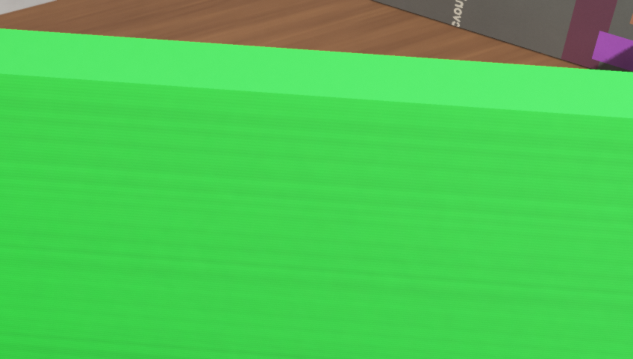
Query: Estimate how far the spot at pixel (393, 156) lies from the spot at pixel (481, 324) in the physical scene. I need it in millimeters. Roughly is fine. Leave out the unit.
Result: 40
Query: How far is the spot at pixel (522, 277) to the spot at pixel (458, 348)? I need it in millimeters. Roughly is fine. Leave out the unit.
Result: 21
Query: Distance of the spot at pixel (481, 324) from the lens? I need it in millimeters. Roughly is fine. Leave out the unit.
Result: 161
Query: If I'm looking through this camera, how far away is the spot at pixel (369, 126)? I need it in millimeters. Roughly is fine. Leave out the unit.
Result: 132
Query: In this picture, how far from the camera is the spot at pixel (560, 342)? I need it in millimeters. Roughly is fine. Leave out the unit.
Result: 162
